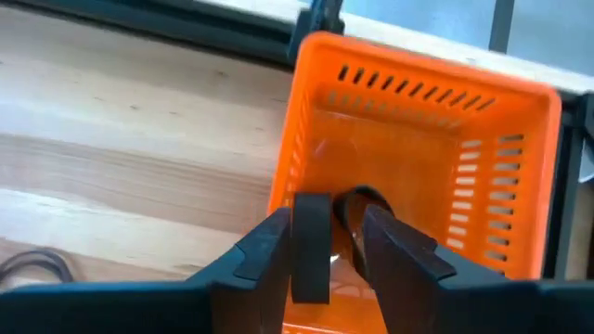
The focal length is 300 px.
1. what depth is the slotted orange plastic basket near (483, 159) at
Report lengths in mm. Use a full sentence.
The slotted orange plastic basket near (483, 159) appears at a camera distance of 159 mm.
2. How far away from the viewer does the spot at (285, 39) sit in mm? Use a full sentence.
Measured from the camera, the spot at (285, 39) is 164 mm away.
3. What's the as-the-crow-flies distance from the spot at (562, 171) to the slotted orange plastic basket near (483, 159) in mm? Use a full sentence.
In the real scene, the spot at (562, 171) and the slotted orange plastic basket near (483, 159) are separated by 51 mm, point to point.
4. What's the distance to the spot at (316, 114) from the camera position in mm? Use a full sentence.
The picture puts the spot at (316, 114) at a depth of 172 mm.
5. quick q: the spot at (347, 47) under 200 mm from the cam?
Yes
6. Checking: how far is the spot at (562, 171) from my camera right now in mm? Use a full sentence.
The spot at (562, 171) has a depth from the camera of 168 mm.
